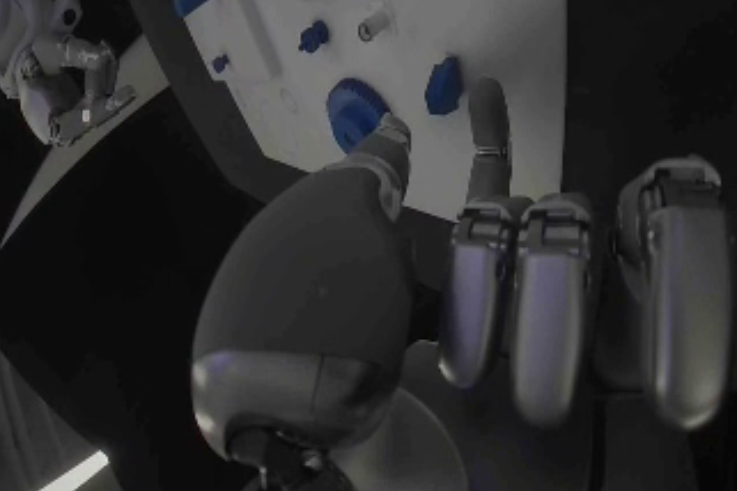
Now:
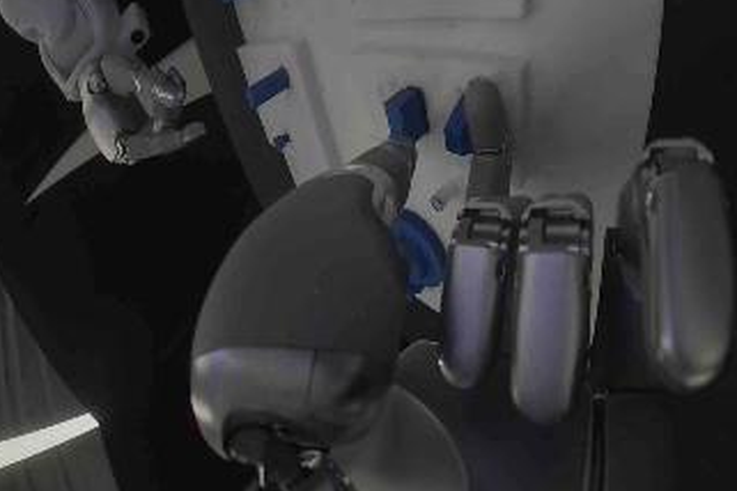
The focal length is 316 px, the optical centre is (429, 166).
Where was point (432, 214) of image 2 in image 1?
[368, 65]
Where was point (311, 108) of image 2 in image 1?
[242, 9]
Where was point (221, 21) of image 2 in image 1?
out of view
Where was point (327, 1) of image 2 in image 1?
out of view
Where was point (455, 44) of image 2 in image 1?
out of view
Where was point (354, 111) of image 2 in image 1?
out of view
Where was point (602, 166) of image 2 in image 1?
out of view
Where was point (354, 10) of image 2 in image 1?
out of view
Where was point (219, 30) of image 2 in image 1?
out of view
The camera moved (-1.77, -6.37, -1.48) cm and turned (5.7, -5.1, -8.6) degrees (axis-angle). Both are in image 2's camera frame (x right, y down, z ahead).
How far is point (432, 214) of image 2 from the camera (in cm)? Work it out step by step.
In image 1: (368, 65)
Lens distortion: too large to triangulate
Depth: about 22.2 cm
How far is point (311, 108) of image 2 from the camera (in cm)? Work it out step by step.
In image 1: (242, 9)
Lens distortion: too large to triangulate
Depth: about 25.0 cm
